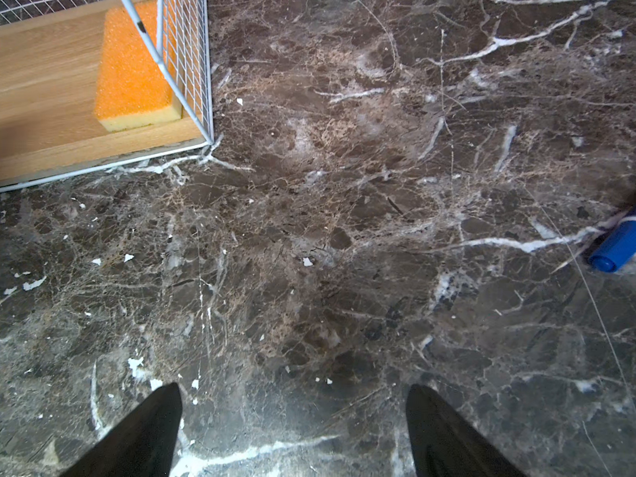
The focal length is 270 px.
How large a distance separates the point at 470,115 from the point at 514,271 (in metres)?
0.122

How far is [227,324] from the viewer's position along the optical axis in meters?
0.193

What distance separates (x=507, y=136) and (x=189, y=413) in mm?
311

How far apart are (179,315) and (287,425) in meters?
0.108

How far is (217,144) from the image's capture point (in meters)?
0.236

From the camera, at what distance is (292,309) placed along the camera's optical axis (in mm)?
196

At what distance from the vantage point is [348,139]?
235mm

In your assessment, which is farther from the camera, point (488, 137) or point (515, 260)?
point (488, 137)

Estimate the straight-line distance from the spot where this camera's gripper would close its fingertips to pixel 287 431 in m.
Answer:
0.106

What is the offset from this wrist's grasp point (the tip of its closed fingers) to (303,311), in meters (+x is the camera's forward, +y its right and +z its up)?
(0.103, 0.000, 0.003)

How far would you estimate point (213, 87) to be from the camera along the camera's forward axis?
0.835ft

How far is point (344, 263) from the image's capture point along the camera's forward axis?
0.673 ft

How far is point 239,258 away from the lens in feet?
0.679

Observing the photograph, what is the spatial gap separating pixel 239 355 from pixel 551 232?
239mm

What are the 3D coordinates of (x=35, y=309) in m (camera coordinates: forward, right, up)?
(0.197, -0.235, -0.055)

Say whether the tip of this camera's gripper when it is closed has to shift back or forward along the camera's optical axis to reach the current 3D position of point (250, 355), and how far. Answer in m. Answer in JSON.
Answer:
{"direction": "forward", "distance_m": 0.095}

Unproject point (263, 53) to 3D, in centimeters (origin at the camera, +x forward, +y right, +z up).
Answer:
(26.4, -5.6, 17.1)

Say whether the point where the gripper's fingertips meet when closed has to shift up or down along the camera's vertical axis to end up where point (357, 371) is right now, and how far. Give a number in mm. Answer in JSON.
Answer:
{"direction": "down", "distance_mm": 32}

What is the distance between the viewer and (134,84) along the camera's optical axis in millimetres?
216

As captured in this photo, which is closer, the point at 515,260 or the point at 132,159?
the point at 515,260

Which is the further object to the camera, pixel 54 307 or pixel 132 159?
pixel 132 159

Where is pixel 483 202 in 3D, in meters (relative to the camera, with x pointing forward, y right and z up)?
(0.217, 0.123, 0.025)

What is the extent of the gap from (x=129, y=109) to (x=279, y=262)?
0.175 metres

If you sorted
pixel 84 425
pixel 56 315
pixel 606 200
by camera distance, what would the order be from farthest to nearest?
pixel 606 200, pixel 56 315, pixel 84 425

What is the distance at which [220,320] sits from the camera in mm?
194

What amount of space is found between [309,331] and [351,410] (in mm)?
54

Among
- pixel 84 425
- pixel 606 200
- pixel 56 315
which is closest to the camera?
pixel 84 425
